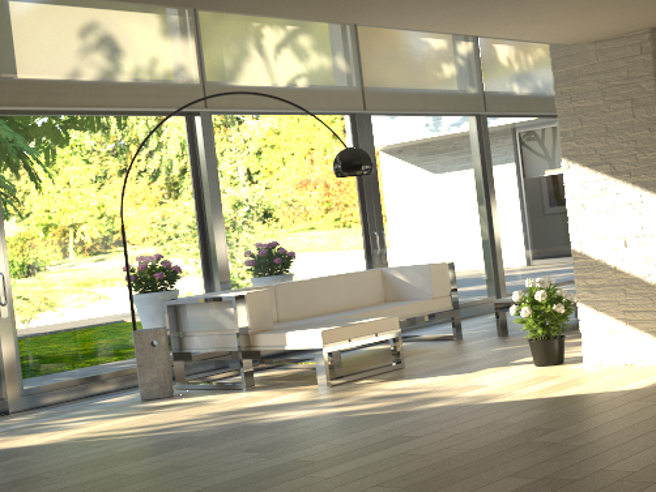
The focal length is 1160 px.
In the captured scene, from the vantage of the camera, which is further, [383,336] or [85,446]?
[383,336]

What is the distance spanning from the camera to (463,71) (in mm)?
11845

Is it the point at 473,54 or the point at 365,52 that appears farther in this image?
the point at 473,54

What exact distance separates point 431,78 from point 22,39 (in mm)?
4478

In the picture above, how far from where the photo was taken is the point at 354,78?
10.7m

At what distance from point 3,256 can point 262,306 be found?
1.79m

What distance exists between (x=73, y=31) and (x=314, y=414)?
3719 mm

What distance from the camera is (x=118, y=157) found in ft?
29.4

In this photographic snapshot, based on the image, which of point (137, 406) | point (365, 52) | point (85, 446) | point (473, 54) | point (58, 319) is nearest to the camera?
point (85, 446)

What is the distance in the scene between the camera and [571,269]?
13307 mm

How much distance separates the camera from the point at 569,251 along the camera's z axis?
13301 mm

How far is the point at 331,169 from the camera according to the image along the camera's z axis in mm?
10454

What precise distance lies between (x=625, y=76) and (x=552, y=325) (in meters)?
1.62

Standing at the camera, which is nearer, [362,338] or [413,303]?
[362,338]

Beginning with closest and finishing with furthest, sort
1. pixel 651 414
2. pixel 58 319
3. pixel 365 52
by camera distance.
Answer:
pixel 651 414
pixel 58 319
pixel 365 52

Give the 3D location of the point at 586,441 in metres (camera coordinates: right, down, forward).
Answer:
(1.06, 0.81, 4.70)

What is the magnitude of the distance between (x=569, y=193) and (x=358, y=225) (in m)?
3.86

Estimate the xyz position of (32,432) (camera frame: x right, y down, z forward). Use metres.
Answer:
(-1.75, 1.11, 7.11)

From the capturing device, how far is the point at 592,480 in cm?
401

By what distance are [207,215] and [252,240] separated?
1.64ft

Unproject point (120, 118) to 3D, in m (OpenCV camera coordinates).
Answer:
(-1.56, -0.97, 8.99)

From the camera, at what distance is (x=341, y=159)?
796 centimetres

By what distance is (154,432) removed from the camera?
648 centimetres
